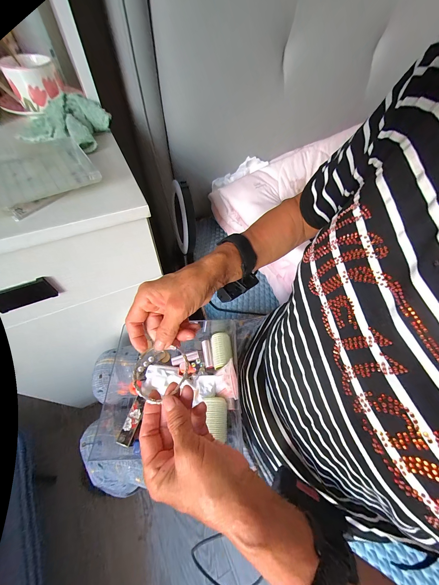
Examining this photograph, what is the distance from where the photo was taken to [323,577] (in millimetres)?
162

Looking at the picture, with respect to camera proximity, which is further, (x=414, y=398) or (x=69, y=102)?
(x=69, y=102)

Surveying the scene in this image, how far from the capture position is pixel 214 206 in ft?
2.086

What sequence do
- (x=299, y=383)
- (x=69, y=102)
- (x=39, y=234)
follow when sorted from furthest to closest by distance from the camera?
(x=69, y=102), (x=39, y=234), (x=299, y=383)

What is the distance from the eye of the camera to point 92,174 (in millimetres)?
259

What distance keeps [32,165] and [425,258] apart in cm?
41.4

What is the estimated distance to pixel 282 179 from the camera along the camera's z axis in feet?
1.887

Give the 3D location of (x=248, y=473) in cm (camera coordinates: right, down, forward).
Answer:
(2.7, 16.5, 20.1)

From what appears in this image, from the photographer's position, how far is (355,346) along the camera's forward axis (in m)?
0.146

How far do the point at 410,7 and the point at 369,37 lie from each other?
119 mm

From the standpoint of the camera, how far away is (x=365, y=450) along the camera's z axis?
0.131 metres

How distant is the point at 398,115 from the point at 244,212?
38.1 cm

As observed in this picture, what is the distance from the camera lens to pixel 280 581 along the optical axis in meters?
0.159

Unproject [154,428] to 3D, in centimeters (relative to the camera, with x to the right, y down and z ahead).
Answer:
(-6.6, 13.8, 22.5)

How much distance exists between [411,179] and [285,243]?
0.657 feet

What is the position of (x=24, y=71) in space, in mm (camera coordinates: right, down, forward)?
(-299, -339, 339)

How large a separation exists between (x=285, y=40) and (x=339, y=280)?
0.645 m

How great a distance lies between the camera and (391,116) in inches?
7.43

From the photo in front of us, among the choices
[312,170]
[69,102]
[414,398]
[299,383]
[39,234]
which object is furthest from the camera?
[312,170]

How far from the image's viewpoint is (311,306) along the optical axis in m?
0.184

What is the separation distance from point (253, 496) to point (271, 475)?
16.9 centimetres

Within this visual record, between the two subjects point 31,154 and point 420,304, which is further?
point 31,154

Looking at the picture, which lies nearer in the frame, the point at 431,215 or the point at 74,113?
the point at 431,215
